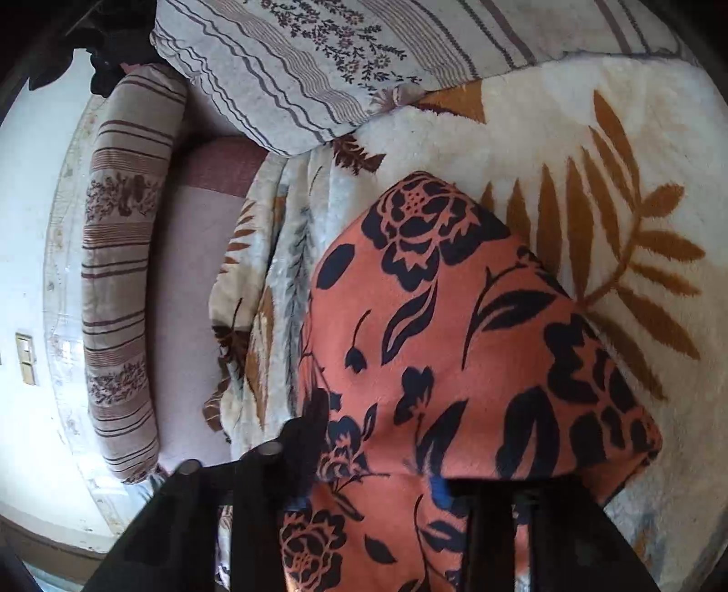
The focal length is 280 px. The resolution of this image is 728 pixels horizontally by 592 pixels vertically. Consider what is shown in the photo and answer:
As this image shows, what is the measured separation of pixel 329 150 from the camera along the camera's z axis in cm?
24.0

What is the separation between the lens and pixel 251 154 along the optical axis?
0.336 metres

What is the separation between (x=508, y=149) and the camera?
0.338 ft

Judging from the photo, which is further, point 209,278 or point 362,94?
point 209,278

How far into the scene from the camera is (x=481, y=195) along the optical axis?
0.114m

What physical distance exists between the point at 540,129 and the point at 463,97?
0.203 feet

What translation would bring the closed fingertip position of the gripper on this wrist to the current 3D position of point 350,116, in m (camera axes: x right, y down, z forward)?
(-0.017, -0.214, 0.066)

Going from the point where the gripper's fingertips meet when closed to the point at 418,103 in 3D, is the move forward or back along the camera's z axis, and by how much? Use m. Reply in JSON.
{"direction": "forward", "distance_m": 0.022}

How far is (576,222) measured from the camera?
80 mm

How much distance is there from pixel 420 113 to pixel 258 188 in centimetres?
24.5

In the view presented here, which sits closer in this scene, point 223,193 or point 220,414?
point 223,193

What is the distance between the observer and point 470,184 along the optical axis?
0.119m

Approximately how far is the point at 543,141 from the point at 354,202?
133 millimetres

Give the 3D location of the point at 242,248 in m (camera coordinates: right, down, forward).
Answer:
(-0.159, -0.091, 0.318)

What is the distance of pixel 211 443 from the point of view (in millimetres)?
441

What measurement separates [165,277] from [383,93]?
0.389 meters

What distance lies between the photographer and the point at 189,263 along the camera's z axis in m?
0.350

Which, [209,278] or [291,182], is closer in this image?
[291,182]

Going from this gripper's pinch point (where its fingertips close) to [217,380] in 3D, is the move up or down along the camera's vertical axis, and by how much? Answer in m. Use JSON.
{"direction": "down", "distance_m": 0.060}

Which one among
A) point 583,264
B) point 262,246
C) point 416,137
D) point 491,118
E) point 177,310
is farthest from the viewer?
point 177,310

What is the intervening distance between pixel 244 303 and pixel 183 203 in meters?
0.201

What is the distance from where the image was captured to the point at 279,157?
0.305 metres

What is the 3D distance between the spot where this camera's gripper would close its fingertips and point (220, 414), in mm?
382

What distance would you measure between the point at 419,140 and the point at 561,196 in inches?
3.96

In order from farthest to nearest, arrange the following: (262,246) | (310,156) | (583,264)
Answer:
(262,246) > (310,156) > (583,264)

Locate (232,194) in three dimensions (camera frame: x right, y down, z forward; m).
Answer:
(-0.197, -0.182, 0.341)

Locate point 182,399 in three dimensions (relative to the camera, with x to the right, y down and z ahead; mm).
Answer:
(-329, 139, 399)
